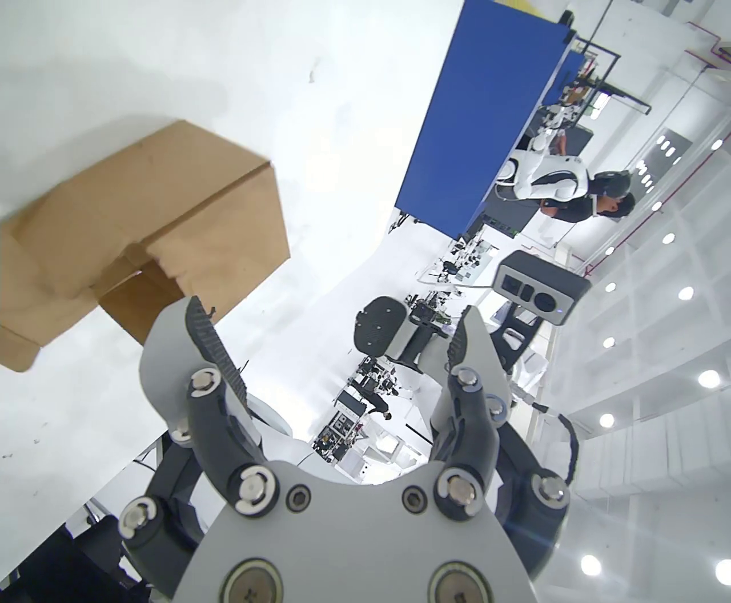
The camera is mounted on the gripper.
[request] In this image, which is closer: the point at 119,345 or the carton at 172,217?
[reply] The carton at 172,217.
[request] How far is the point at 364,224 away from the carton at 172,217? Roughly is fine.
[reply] 42 cm.
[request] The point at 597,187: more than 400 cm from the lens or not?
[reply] No.
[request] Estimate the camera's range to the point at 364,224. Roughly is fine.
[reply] 52 cm.
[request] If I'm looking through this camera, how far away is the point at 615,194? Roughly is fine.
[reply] 170 cm.
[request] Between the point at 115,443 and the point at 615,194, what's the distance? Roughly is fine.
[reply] 262 cm.
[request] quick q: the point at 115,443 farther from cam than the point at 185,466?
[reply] Yes.
